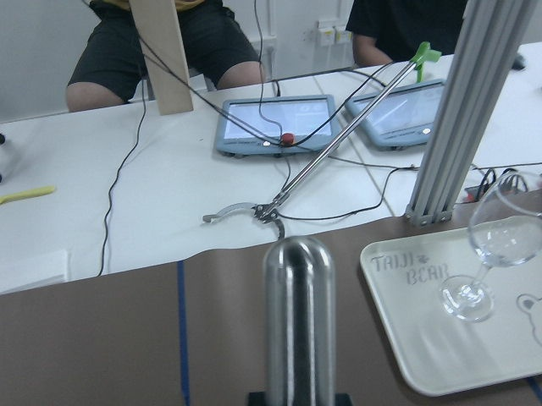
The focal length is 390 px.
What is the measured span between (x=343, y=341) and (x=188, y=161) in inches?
20.08

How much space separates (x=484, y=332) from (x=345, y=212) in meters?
0.29

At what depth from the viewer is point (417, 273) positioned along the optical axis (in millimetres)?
593

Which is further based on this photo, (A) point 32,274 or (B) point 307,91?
(B) point 307,91

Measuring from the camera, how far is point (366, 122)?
88.8 cm

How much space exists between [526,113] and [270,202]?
67.1 centimetres

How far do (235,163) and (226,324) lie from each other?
1.297 feet

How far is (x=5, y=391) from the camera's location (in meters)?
0.48

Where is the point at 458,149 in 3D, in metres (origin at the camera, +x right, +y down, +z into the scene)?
(0.249, -0.075, 0.525)

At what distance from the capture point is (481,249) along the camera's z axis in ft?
1.43

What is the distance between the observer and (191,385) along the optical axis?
0.49 m

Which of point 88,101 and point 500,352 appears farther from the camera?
point 88,101

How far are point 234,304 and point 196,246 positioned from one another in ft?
0.49

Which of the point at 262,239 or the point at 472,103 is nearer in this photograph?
the point at 472,103

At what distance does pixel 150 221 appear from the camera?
0.72 metres

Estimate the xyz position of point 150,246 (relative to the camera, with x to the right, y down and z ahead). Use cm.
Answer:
(-20.6, 7.1, 67.1)

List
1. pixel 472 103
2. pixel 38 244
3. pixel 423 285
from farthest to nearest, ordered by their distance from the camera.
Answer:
pixel 38 244 → pixel 423 285 → pixel 472 103

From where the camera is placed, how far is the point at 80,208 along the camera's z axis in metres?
0.75

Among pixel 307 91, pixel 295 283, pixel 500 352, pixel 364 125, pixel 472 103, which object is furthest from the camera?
pixel 307 91

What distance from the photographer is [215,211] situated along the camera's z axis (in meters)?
0.74

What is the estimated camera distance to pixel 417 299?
0.57 meters

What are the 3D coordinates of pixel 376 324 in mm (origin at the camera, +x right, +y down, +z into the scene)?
(142, 161, 532)

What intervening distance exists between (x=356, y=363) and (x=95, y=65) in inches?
38.70
